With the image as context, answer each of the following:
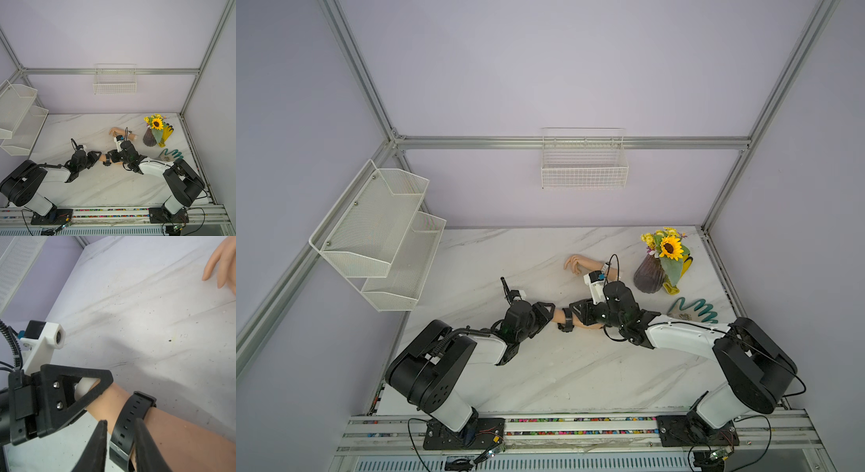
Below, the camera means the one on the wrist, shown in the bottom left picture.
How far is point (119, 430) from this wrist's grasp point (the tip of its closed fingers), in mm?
41

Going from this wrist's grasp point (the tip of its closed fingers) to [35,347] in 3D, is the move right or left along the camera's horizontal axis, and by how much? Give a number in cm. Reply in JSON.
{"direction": "left", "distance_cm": 11.1}

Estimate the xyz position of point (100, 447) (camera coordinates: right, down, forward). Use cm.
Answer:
(-0.9, 4.7, 7.2)

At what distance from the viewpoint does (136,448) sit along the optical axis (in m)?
0.08

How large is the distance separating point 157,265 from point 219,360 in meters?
0.23

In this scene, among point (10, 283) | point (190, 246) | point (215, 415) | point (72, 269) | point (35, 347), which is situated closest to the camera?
point (215, 415)

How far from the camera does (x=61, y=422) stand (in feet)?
0.43

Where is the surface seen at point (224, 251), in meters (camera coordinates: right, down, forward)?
(0.118, -0.105, 0.142)

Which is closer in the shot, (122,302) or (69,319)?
(122,302)

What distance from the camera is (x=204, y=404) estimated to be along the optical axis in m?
0.15

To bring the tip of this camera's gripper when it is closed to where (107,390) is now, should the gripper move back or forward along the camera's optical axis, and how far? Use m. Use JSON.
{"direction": "forward", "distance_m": 0.065}

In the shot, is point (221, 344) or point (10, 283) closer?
point (221, 344)

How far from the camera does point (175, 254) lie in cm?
26.2

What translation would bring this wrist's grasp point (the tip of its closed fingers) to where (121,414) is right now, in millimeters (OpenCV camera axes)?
(2, 9, 42)

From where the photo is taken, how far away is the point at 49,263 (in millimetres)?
548

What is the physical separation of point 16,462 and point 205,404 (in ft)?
1.37

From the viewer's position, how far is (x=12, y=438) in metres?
0.12

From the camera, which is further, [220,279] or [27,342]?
[27,342]

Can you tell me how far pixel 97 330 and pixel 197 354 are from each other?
0.21 m

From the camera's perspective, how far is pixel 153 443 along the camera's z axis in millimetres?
72

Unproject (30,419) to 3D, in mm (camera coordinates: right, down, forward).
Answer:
(-84, 58, 127)

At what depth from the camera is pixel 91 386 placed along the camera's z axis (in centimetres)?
15.8

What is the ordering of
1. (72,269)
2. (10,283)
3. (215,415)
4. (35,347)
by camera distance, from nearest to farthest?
(215,415), (35,347), (10,283), (72,269)

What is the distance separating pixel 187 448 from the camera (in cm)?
11.3

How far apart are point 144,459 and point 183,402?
0.13 meters

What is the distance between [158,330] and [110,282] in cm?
22.1

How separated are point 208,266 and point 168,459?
23.6 cm
